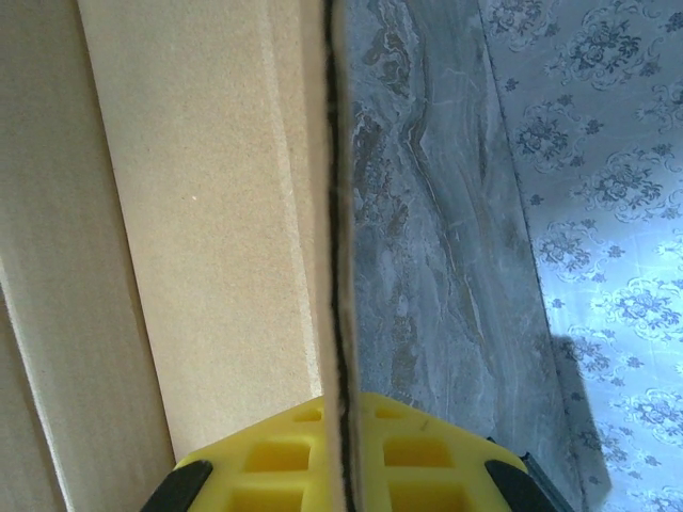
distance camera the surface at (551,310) 0.456 meters
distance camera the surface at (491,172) 0.404 meters
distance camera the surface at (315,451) 0.069 meters
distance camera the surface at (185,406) 0.204 meters
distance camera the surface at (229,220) 0.157 meters
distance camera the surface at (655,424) 0.413 meters
